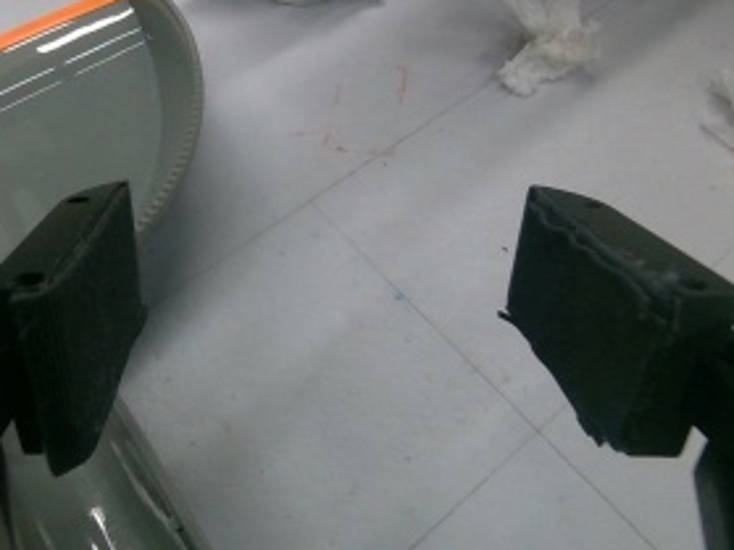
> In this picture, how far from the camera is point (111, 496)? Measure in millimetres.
127 millimetres.
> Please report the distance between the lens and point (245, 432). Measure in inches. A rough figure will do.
6 inches.
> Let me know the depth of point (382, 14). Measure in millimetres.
227 millimetres.
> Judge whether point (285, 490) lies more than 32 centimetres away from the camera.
No.
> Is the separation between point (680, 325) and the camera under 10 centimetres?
Yes.
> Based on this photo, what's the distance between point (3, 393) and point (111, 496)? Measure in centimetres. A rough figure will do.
7 centimetres.
